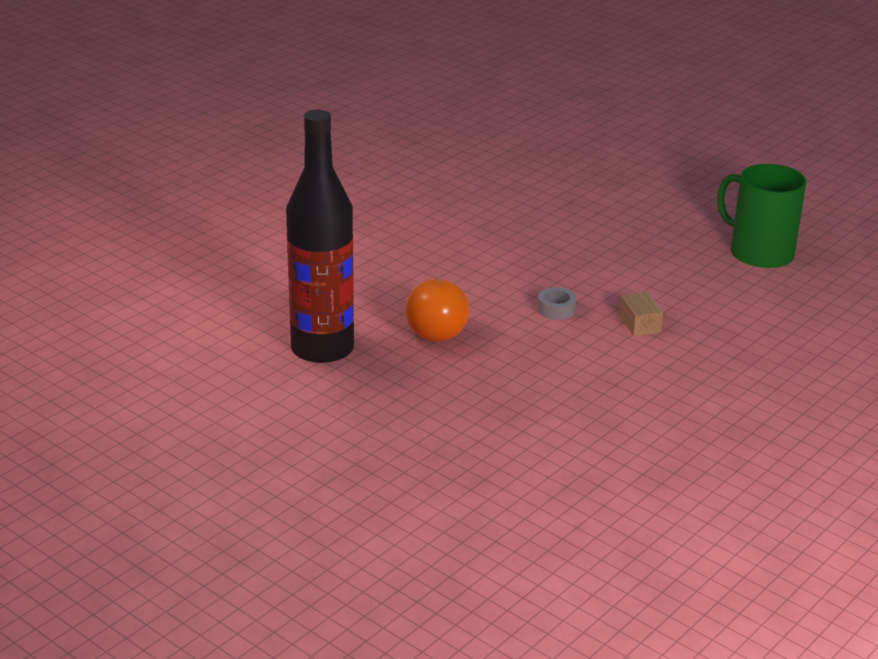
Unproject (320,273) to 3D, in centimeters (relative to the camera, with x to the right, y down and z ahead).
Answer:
(-13.6, -6.4, 179.1)

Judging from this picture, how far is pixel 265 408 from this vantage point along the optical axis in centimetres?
177.5

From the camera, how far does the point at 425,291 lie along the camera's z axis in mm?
1868

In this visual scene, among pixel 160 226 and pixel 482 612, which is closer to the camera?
pixel 482 612

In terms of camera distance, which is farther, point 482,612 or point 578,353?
point 578,353

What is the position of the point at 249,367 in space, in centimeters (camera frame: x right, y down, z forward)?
(-22.2, 4.5, 184.4)

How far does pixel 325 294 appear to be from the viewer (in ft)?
5.929

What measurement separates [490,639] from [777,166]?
892 mm

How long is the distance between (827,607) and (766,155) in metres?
1.007

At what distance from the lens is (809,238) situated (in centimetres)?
214.3

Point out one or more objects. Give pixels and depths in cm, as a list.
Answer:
- bottle (320, 252): 177.7 cm

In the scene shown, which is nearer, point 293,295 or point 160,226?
point 293,295

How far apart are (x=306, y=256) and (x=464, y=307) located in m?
0.210

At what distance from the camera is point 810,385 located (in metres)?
1.836

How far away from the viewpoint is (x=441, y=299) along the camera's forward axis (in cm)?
185.9

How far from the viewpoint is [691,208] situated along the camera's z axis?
2.209 m

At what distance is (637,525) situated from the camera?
161.1 centimetres

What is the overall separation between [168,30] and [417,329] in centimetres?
110.3
